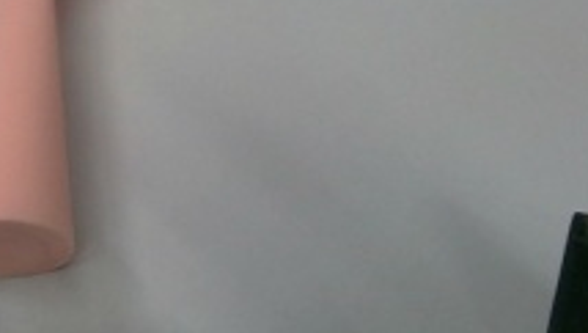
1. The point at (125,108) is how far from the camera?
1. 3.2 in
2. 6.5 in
2
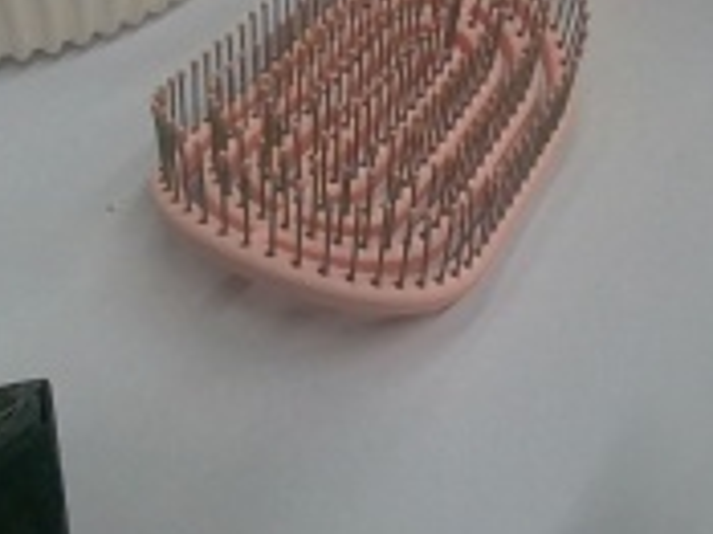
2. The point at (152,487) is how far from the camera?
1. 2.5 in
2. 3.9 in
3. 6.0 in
3
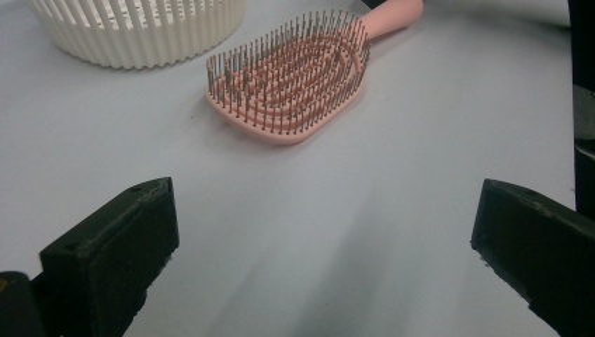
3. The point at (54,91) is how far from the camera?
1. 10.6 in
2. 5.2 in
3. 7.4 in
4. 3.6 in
3
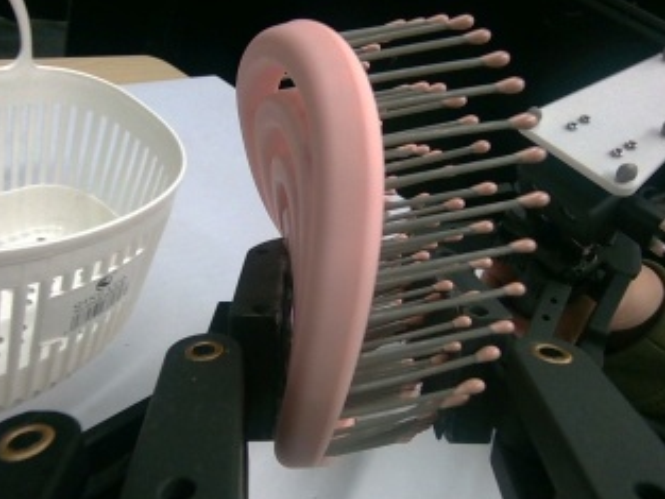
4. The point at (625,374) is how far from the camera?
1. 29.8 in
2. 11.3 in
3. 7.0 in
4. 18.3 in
2
